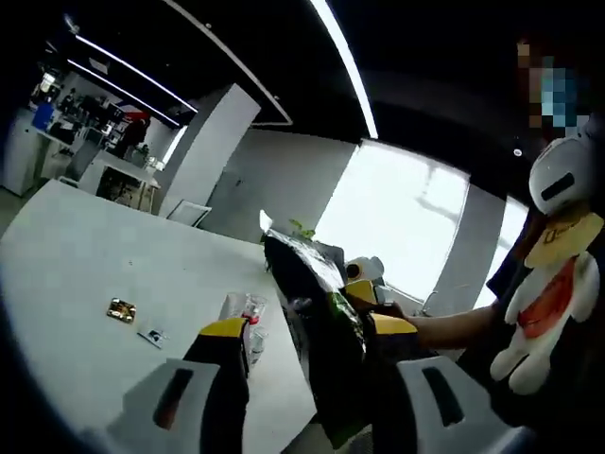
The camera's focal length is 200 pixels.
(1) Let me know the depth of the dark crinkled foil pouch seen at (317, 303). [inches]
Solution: around 3.8 inches
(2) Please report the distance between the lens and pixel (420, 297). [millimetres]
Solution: around 2012 millimetres
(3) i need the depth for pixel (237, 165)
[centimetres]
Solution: around 361.0 centimetres
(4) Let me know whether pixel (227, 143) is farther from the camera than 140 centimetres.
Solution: yes
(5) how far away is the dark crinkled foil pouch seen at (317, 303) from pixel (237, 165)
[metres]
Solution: around 3.959 metres
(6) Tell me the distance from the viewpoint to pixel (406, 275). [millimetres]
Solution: around 2156 millimetres
